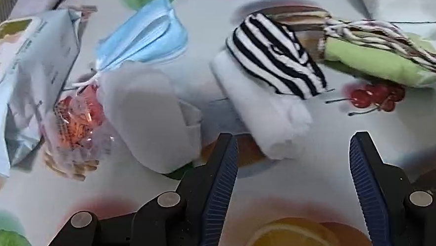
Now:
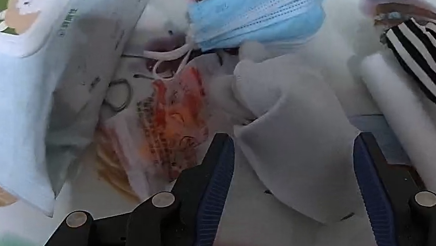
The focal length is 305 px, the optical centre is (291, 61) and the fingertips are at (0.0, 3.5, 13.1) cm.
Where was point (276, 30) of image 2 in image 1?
[148, 51]
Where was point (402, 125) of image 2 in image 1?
[239, 102]
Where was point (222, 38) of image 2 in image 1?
[112, 65]
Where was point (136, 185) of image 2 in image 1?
[60, 165]
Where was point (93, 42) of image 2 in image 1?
[33, 78]
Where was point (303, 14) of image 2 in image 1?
[163, 36]
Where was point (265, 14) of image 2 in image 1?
[135, 43]
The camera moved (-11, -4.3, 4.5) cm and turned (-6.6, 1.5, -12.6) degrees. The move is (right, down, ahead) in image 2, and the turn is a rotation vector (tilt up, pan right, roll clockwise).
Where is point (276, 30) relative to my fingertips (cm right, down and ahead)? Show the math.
Match in image 1: (148, 51)
Lens distortion: too large to triangulate
Estimated depth ≈ 18.5 cm
Right of the camera = (x − centre x) × depth ÷ focal length = (276 − 291) × 18.5 ÷ 305 = -0.9 cm
Down from the camera = (y − centre y) × depth ÷ focal length = (30 − 61) × 18.5 ÷ 305 = -1.9 cm
Offset = (right, down, depth) − fingertips = (-0.9, -1.9, 18.5) − (0.0, 3.5, 13.1) = (-0.9, -5.4, 5.4) cm
Between the fingers? no
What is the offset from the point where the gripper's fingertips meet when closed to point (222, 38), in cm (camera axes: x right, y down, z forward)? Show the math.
Match in image 1: (112, 65)
Lens distortion: too large to triangulate
Estimated depth ≈ 17.4 cm
Right of the camera = (x − centre x) × depth ÷ focal length = (222 − 291) × 17.4 ÷ 305 = -3.9 cm
Down from the camera = (y − centre y) × depth ÷ focal length = (38 − 61) × 17.4 ÷ 305 = -1.3 cm
Offset = (right, down, depth) − fingertips = (-3.9, -1.3, 17.4) − (0.0, 3.5, 13.1) = (-3.9, -4.8, 4.3) cm
Between the fingers? no
